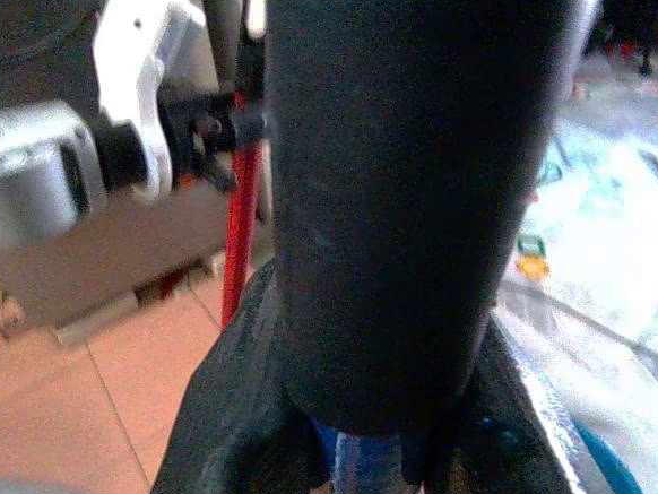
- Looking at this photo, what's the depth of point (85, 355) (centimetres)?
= 106.7
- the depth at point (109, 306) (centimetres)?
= 109.6
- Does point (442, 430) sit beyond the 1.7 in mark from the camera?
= Yes.
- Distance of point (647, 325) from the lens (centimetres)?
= 106.2
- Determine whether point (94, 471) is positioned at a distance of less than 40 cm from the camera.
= No.
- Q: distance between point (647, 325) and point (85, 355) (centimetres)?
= 131.0
